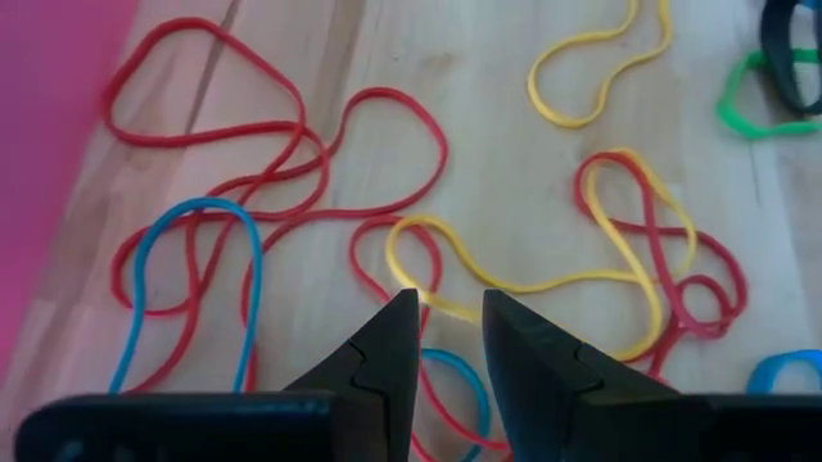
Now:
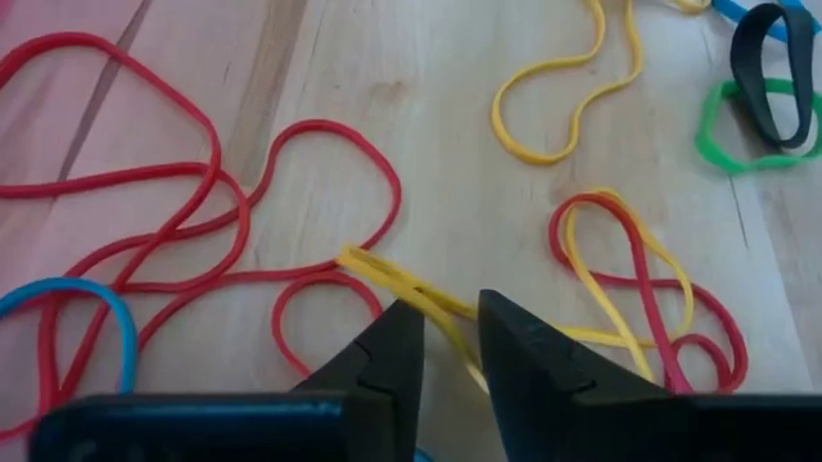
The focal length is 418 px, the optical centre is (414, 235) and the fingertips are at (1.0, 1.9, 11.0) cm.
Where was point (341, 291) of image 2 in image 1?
[399, 233]
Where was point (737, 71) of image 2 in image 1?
[765, 42]
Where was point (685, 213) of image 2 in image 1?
[702, 172]
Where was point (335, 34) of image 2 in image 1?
[394, 13]
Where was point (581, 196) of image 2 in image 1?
[601, 155]
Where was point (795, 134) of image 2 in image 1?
[816, 101]
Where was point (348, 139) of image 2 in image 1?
[405, 104]
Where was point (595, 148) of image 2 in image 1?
[621, 113]
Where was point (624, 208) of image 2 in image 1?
[639, 165]
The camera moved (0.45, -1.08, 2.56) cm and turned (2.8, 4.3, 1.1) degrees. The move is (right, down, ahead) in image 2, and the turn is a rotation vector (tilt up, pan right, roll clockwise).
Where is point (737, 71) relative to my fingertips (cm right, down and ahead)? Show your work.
Match in image 1: (765, 42)
Lens distortion: small
Without the rotation = (765, 42) rotated by (-2.8, -4.3, -1.1) degrees = (705, 70)
Shift in x = 705 - 737 = -32 px
Pixels from centre = 705 - 414 = 291 px
Depth = (focal length · move right - pixels from centre · move ahead) / shift = (418 · 0.45 - 291 · 2.56) / (-32) = (188.1 - 744.96) / (-32) = -556.86 / (-32) = 17.4 cm
Right of the camera ≈ 13.7 cm
Down from the camera ≈ -6.9 cm
Offset = (right, down, depth) - fingertips = (13.7, -6.9, 17.4) - (1.0, 1.9, 11.0) = (12.7, -8.8, 6.4) cm
Is that point where the fingertips would close? no
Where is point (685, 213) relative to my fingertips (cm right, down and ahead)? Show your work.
Match in image 1: (702, 172)
Lens distortion: small
Without the rotation = (702, 172) rotated by (-2.8, -4.3, -1.1) degrees = (655, 190)
Shift in x = 655 - 685 = -30 px
Pixels from centre = 655 - 414 = 241 px
Depth = (focal length · move right - pixels from centre · move ahead) / shift = (418 · 0.45 - 241 · 2.56) / (-30) = (188.1 - 616.96) / (-30) = -428.86 / (-30) = 14.3 cm
Right of the camera = (x - centre x) · depth / focal length = (685 - 414) · 14.3 / 418 = 9.3 cm
Down from the camera = (y - centre y) · depth / focal length = (213 - 235) · 14.3 / 418 = -0.8 cm
Offset = (right, down, depth) - fingertips = (9.3, -0.8, 14.3) - (1.0, 1.9, 11.0) = (8.3, -2.7, 3.3) cm
Is that point where the fingertips would close? no
